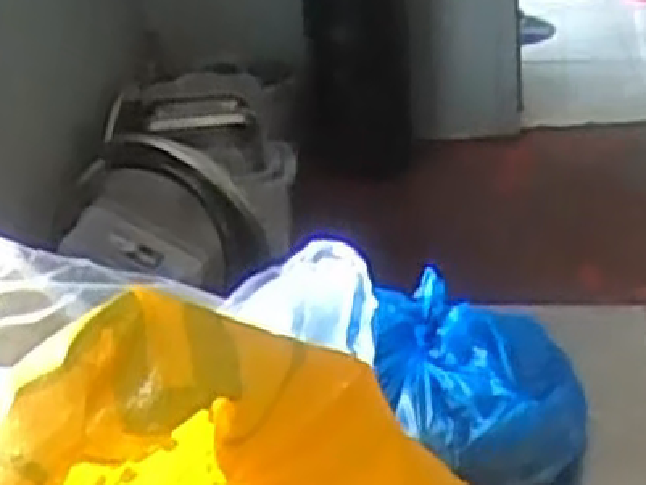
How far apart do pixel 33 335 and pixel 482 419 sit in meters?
0.37

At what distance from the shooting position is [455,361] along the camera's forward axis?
89.3 cm

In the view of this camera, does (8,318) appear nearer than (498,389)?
No

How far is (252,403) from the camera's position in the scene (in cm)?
47.4

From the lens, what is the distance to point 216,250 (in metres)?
2.58

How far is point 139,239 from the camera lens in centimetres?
245.0

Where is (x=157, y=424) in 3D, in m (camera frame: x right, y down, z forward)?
(-0.065, 0.072, 0.470)

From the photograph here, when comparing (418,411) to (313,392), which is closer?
(313,392)

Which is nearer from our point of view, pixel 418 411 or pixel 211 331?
pixel 211 331

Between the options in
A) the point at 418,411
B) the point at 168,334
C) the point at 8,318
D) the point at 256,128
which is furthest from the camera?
the point at 256,128

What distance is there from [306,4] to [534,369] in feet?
7.00

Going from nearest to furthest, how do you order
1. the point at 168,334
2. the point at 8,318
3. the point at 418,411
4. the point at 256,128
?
the point at 168,334 → the point at 418,411 → the point at 8,318 → the point at 256,128

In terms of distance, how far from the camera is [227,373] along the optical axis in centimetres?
47.5

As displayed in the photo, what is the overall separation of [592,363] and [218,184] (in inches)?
58.88

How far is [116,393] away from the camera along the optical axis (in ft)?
1.53

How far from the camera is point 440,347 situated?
90.8cm

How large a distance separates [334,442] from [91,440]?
0.10 m

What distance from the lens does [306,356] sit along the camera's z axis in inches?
19.75

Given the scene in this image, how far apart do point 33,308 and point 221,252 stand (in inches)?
63.41

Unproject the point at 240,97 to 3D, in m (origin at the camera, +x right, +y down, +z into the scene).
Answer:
(-0.184, -0.324, 2.673)

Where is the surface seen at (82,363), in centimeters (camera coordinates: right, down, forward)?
(-9.1, 4.6, 45.2)

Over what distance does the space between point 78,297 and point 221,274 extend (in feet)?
5.33

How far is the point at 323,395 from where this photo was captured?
49.3cm
